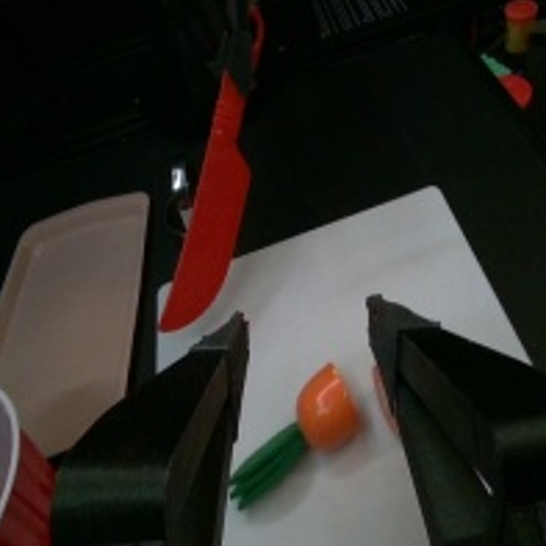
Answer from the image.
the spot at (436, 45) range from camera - 49 centimetres
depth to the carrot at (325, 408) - 26 centimetres
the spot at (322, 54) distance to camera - 51 centimetres
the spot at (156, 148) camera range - 50 centimetres
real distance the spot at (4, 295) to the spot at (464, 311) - 40 centimetres
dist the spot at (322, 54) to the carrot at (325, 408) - 36 centimetres
